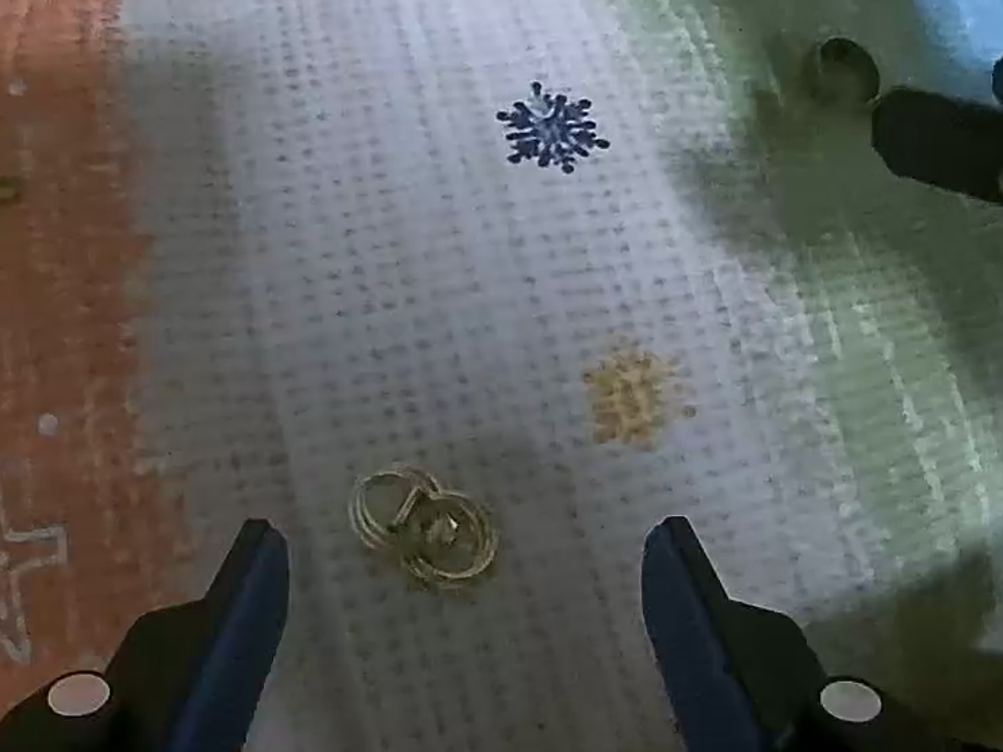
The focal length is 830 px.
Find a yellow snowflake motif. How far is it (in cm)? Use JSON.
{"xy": [626, 386], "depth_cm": 16.0}
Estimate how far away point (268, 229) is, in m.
0.156
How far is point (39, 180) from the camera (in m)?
0.150
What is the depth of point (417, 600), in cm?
14.0
